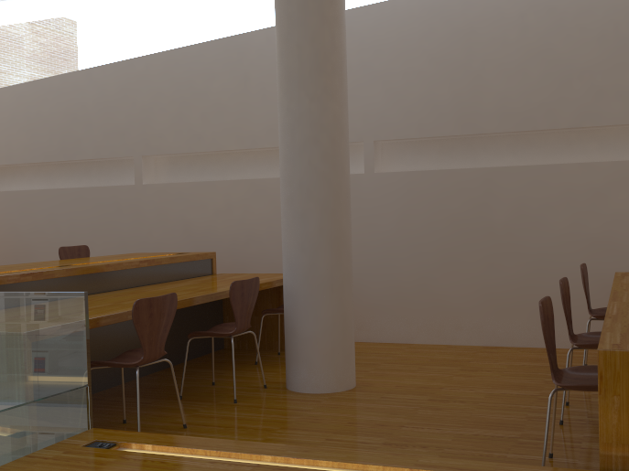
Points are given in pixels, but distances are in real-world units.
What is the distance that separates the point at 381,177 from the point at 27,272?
3064mm

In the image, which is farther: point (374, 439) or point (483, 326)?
point (483, 326)

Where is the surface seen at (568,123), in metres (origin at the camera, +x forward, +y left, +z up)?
(6.04, -1.87, 0.82)

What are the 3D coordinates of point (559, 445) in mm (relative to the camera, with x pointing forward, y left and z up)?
(3601, -1085, -932)

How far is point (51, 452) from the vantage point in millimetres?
2887

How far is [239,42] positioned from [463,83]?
1.98 meters

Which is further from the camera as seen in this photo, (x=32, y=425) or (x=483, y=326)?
(x=483, y=326)

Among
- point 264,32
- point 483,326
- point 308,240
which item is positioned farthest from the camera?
point 264,32

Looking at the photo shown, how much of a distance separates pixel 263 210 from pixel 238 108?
0.91m

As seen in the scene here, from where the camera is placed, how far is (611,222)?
5.95 m

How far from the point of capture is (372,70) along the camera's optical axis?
656 cm

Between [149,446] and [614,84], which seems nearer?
[149,446]

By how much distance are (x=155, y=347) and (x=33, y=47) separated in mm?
5089

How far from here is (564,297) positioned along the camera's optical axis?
4.13m

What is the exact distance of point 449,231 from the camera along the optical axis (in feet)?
20.9

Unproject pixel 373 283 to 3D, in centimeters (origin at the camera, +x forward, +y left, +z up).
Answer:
(662, -48, -39)

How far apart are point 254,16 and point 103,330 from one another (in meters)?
3.30

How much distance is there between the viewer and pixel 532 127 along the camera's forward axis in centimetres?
613

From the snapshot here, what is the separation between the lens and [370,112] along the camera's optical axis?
658 cm

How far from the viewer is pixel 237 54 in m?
6.99

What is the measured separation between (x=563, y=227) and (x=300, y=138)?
2.39 metres

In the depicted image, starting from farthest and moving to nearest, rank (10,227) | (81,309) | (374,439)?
(10,227) → (374,439) → (81,309)

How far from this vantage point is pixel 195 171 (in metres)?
7.42
